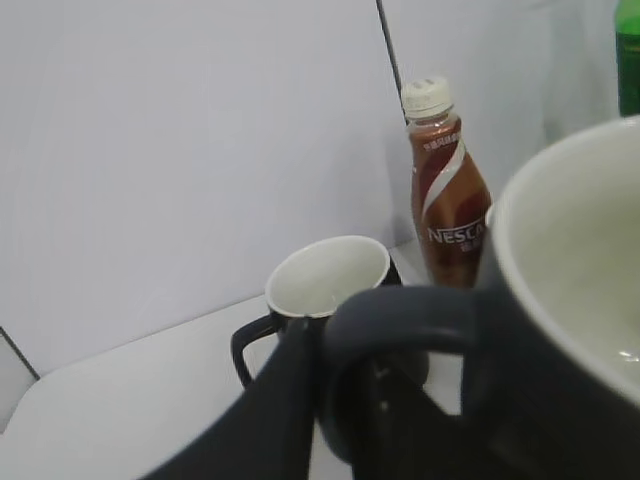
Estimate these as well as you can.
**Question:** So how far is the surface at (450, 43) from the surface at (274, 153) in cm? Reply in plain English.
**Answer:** About 17.1 cm.

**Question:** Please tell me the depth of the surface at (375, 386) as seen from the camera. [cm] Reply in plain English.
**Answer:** It's about 8.6 cm away.

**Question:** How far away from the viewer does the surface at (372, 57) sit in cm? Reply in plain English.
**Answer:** I'd estimate 39.9 cm.

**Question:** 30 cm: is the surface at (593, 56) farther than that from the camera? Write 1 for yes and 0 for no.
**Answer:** 1

